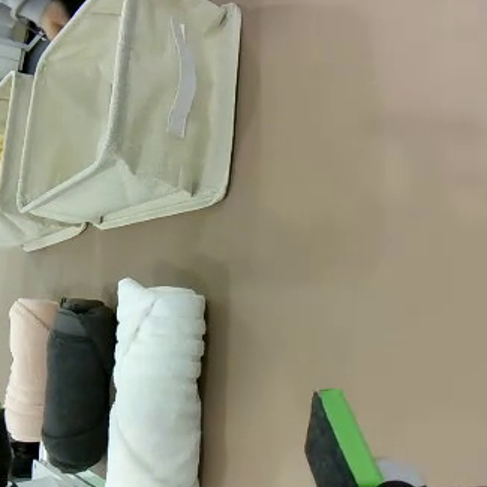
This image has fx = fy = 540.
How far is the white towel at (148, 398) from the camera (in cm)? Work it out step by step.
Actual size ≈ 7.4 cm
Endpoints: (115, 397), (198, 400)
Apparent size = √((198 − 115)² + (400 − 397)²) = 83 px
Depth = focal length × actual size / apparent size = 540 × 7.4 / 83 = 48.1 cm
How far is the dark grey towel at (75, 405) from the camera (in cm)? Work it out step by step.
Actual size ≈ 21.0 cm
Endpoints: (71, 471), (84, 300)
Apparent size = √((84 − 71)² + (471 − 300)²) = 171 px
Depth = focal length × actual size / apparent size = 540 × 21.0 / 171 = 66.3 cm
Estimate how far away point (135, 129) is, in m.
0.453
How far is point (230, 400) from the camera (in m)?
0.471
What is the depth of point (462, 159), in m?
0.309
